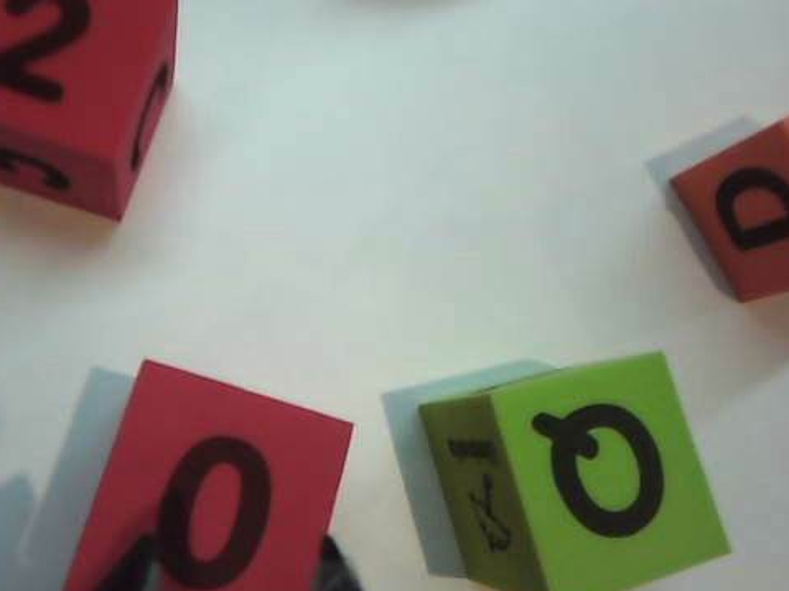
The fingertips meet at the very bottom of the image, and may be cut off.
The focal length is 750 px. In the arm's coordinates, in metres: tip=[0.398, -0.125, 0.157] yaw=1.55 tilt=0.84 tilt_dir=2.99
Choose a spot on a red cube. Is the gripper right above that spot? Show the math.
Red cube: pixel (35, 81)
Going straight down, the gripper lands at: (214, 545)
Gap right in the picture ≈ -0.048 m
Gap up in the picture ≈ 0.101 m
Picture right, in the arm's axes = (cos(yaw), sin(yaw)) = (cos(1.55), sin(1.55)) = (0.021, 1.000)
Picture up, in the arm's axes = (-sin(yaw), cos(yaw)) = (-1.000, 0.021)
Move = gap right × picture right + gap up × picture up = -0.048 × (0.021, 1.000) + 0.101 × (-1.000, 0.021) = (-0.102, -0.046) m
New position = tip + move = (0.398, -0.125) + (-0.102, -0.046) = (0.296, -0.171) m
Length of the move = √((-0.102)² + (-0.046)²) = 0.112 m
Lined up (within 0.02 m)? 0.112 ≥ 0.02, so no
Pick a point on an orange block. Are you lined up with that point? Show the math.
Orange block: pixel (751, 198)
Going straight down, the gripper lands at: (214, 545)
Gap right in the picture ≈ 0.164 m
Gap up in the picture ≈ 0.106 m
Picture right, in the arm's axes = (cos(yaw), sin(yaw)) = (cos(1.55), sin(1.55)) = (0.021, 1.000)
Picture up, in the arm's axes = (-sin(yaw), cos(yaw)) = (-1.000, 0.021)
Move = gap right × picture right + gap up × picture up = 0.164 × (0.021, 1.000) + 0.106 × (-1.000, 0.021) = (-0.103, 0.166) m
New position = tip + move = (0.398, -0.125) + (-0.103, 0.166) = (0.295, 0.041) m
Length of the move = √((-0.103)² + 0.166²) = 0.195 m
Lined up (within 0.02 m)? 0.195 ≥ 0.02, so no
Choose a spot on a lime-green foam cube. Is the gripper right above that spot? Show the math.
Lime-green foam cube: pixel (577, 489)
Going straight down, the gripper lands at: (214, 545)
Gap right in the picture ≈ 0.086 m
Gap up in the picture ≈ 0.014 m
Picture right, in the arm's axes = (cos(yaw), sin(yaw)) = (cos(1.55), sin(1.55)) = (0.021, 1.000)
Picture up, in the arm's axes = (-sin(yaw), cos(yaw)) = (-1.000, 0.021)
Move = gap right × picture right + gap up × picture up = 0.086 × (0.021, 1.000) + 0.014 × (-1.000, 0.021) = (-0.012, 0.086) m
New position = tip + move = (0.398, -0.125) + (-0.012, 0.086) = (0.386, -0.039) m
Length of the move = √((-0.012)² + 0.086²) = 0.087 m
Lined up (within 0.02 m)? 0.087 ≥ 0.02, so no
